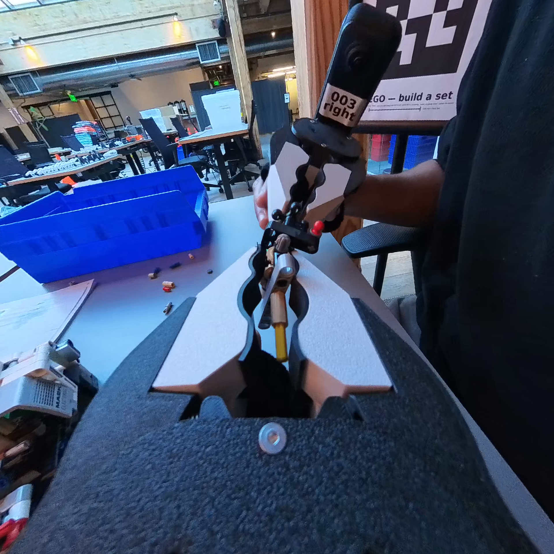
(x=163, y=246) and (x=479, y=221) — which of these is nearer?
(x=479, y=221)

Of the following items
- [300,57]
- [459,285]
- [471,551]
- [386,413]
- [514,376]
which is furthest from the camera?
[300,57]

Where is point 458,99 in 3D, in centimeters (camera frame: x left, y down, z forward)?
(-22.8, -22.2, 29.1)

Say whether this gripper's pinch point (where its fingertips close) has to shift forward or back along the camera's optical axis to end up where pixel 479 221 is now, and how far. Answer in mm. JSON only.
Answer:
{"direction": "forward", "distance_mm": 61}

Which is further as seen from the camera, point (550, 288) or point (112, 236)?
point (112, 236)

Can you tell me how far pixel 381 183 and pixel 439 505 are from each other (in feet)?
1.168

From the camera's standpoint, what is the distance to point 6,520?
0.112 metres

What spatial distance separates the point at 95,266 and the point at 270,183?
36.3 centimetres

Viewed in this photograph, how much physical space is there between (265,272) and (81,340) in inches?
10.50

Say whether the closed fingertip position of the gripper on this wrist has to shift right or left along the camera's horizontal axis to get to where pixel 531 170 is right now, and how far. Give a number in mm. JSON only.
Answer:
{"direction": "right", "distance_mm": 187}

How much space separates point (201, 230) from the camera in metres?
0.385

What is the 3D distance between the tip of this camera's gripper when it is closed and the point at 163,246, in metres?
0.304

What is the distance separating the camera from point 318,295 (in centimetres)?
9.7

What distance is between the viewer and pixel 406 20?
386 millimetres

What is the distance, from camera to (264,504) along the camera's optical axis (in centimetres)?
4.1

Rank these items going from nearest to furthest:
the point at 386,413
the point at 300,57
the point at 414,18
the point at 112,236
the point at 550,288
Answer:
the point at 386,413 → the point at 550,288 → the point at 112,236 → the point at 414,18 → the point at 300,57

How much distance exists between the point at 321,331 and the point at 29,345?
352 mm

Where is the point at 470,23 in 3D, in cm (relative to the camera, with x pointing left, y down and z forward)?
(-28.9, -37.9, 34.7)

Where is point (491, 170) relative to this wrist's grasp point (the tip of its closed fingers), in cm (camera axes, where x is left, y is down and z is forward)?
(-18.5, -7.7, 4.7)

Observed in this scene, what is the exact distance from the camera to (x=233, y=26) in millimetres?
3763

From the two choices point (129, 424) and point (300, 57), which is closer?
point (129, 424)

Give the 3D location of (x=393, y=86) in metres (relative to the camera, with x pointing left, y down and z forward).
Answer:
(-0.222, -0.365, 0.444)

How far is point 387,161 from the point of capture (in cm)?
321.0

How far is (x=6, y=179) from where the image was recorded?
252.2 cm

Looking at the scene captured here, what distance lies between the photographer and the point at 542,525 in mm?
112

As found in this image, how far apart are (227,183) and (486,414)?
2.953 m

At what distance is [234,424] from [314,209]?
14.6cm
